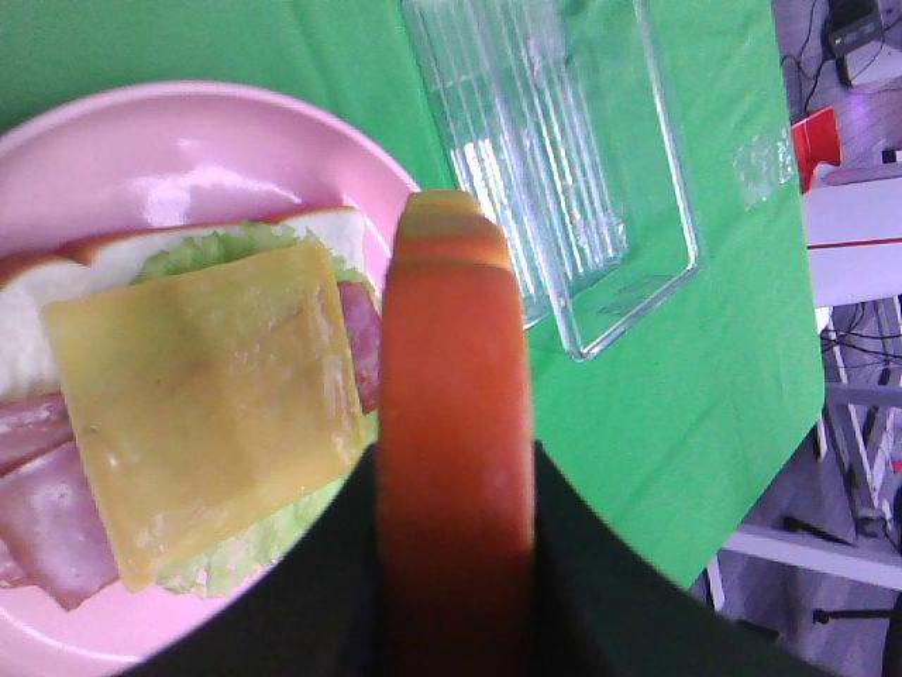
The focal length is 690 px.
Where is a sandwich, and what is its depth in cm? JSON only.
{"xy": [189, 367], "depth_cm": 20.0}
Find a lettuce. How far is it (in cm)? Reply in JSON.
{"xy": [214, 571], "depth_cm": 21.4}
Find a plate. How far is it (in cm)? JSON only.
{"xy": [158, 154], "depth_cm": 21.9}
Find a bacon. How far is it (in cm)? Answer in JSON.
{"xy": [51, 529], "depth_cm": 18.2}
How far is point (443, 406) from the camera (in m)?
0.085
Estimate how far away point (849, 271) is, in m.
1.616
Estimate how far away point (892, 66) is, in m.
2.650
